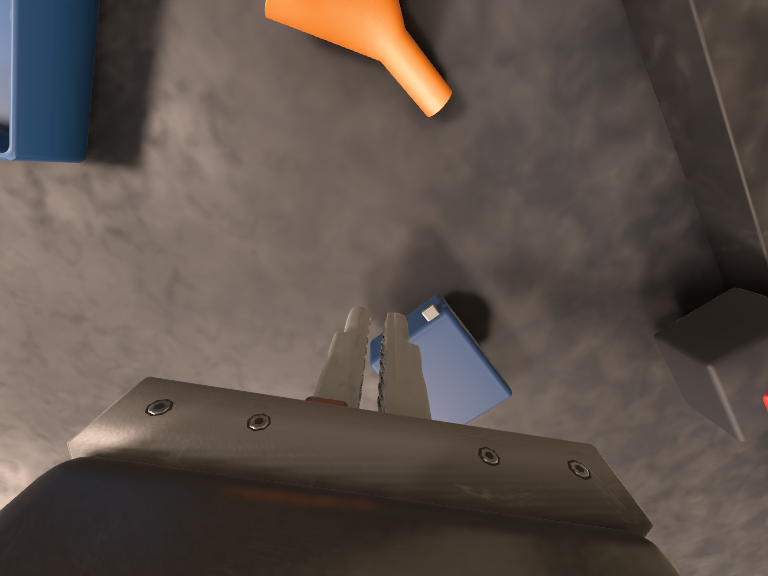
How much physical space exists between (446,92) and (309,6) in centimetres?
11.1

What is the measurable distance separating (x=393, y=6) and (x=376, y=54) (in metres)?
0.03

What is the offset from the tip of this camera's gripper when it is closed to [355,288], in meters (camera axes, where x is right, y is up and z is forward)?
(-0.026, 0.020, 0.159)

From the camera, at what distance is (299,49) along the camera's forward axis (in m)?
0.25

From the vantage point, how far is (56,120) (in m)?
0.23

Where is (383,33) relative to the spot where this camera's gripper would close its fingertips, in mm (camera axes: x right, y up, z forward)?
(4, 193, 44)

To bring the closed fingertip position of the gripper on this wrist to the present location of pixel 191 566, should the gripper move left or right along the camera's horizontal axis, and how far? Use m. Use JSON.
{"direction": "left", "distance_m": 0.022}

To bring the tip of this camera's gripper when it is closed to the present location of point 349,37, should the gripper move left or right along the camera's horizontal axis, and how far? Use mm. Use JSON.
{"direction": "left", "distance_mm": 19}

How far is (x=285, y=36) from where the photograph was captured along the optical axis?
24.3 cm

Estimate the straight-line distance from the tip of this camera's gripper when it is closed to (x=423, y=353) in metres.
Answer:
0.12

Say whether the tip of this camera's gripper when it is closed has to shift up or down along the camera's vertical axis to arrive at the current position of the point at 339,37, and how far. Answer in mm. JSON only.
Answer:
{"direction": "up", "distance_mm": 190}

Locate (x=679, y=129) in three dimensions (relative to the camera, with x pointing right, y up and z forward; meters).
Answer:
(0.263, 0.141, 0.272)

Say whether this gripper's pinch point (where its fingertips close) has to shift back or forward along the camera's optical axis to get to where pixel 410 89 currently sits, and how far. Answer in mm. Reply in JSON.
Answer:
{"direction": "forward", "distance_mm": 76}

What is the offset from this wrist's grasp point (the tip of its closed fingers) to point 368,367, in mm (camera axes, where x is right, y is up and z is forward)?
(-14, -72, 194)

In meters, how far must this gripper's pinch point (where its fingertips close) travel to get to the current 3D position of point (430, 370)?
0.14

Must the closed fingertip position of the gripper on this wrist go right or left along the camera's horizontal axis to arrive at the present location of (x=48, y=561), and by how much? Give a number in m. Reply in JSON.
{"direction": "left", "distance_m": 0.038}

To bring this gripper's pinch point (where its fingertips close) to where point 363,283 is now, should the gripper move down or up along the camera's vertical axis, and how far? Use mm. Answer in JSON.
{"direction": "up", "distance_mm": 25}

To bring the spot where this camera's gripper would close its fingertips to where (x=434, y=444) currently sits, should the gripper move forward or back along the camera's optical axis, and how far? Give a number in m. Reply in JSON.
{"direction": "back", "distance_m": 0.095}

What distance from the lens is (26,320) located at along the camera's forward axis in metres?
0.32
